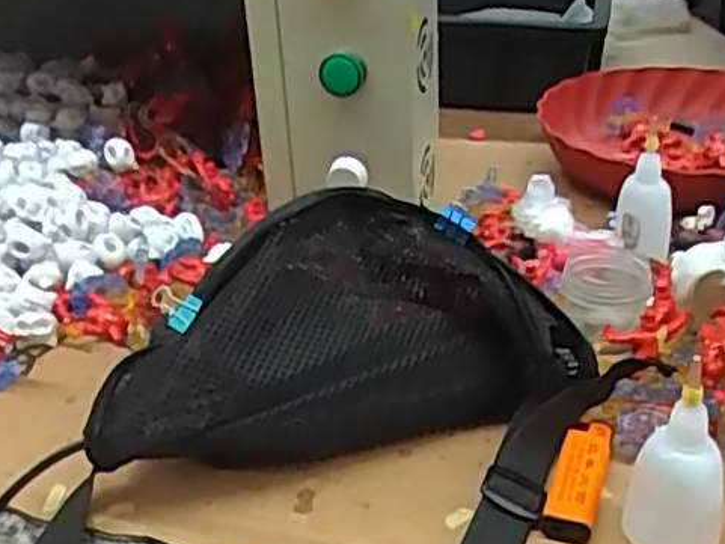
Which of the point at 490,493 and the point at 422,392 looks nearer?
the point at 490,493

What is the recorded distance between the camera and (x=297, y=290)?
0.495m

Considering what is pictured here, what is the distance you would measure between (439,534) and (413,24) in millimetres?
346

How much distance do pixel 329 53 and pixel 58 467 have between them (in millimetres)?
318

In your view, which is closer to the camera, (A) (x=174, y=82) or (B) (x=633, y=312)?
(B) (x=633, y=312)

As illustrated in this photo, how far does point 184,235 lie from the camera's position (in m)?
0.691

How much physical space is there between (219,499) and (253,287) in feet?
0.358

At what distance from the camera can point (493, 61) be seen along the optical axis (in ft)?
3.206

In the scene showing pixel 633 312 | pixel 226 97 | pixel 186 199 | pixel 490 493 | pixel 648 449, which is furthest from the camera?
pixel 226 97

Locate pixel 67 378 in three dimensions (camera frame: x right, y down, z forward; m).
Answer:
(-0.180, 0.066, 0.583)

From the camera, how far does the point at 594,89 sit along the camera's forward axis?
91.2cm

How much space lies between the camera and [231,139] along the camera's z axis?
0.774 m

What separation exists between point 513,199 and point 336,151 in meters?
0.140

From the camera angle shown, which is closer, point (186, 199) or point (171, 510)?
point (171, 510)

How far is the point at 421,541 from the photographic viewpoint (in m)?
0.437

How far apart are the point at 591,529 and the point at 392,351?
132 millimetres

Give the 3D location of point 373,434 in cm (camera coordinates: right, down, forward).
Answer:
(0.6, 8.7, 49.8)

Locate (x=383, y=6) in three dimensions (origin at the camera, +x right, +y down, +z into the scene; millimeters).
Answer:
(14, -173, 615)

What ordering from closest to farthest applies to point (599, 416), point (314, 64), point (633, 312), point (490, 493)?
point (490, 493) < point (599, 416) < point (633, 312) < point (314, 64)

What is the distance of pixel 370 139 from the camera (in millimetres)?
673

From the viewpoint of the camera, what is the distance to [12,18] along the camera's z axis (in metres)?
1.094

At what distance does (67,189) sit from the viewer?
704mm

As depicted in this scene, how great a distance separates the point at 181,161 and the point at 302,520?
38.0 centimetres
